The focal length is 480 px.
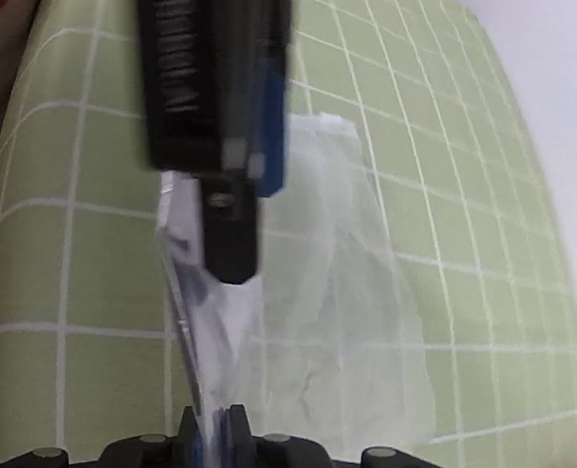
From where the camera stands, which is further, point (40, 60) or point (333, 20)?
point (333, 20)

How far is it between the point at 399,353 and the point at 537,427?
0.140 metres

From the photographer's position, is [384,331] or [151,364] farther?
[384,331]

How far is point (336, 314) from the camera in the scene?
23.0 cm

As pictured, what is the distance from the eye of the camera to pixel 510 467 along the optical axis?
257 mm

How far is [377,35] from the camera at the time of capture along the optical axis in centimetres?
34.2

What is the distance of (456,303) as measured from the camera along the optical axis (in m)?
0.276

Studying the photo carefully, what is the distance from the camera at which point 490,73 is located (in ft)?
1.357

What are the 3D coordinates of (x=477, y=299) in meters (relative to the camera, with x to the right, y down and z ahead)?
(0.121, 0.038, 0.287)

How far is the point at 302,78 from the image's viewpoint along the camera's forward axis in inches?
11.03

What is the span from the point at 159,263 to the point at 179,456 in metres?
0.116

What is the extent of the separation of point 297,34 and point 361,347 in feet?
0.655

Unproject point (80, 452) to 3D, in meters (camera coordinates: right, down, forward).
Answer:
(-0.076, 0.080, 0.152)

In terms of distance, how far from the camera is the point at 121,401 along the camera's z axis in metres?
0.167

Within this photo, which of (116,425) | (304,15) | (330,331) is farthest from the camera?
(304,15)

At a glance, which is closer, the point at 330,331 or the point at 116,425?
the point at 116,425

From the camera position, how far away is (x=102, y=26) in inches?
8.94

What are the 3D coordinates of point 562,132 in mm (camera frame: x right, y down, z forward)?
(251, -99, 381)

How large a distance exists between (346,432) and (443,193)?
0.560 feet

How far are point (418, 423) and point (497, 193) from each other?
19.3 cm

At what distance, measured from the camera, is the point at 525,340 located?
11.82 inches

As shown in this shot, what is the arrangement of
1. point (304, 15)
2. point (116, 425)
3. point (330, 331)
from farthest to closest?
point (304, 15), point (330, 331), point (116, 425)

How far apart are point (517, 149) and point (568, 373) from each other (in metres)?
0.191
